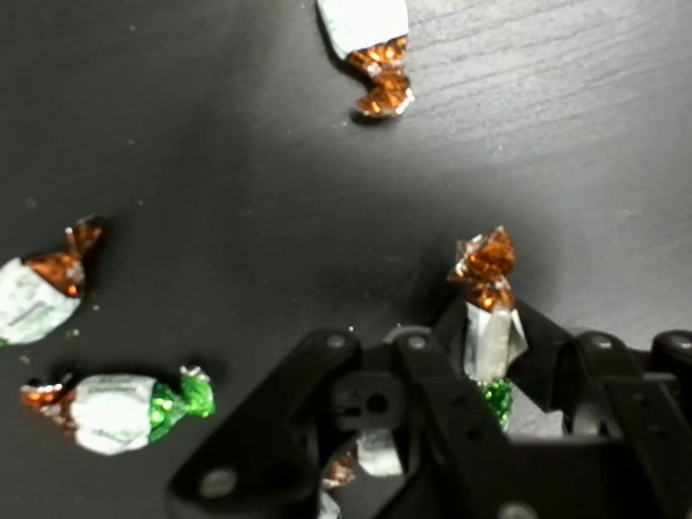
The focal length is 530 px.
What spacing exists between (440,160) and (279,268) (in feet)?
0.196

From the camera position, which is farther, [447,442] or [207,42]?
[207,42]

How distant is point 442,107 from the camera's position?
0.158 meters

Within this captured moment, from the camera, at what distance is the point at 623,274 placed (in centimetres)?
16.8

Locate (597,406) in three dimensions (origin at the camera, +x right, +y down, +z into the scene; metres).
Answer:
(0.047, 0.027, 0.095)

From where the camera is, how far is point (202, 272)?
165mm

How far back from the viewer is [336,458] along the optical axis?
0.330ft

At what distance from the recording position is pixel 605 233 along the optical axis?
166mm

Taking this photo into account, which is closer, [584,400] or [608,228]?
[584,400]

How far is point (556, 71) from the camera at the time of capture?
0.515 ft

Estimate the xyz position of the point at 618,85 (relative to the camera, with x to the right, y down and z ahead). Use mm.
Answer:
(84, -54, 158)

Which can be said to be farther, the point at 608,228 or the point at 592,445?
the point at 608,228

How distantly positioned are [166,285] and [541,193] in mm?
120

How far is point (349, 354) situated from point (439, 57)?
0.306 ft

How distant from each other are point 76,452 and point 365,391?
117 millimetres

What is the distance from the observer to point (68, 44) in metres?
0.154

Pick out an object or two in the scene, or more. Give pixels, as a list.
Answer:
- wrapped candy (490, 339)

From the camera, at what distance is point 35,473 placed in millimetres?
175
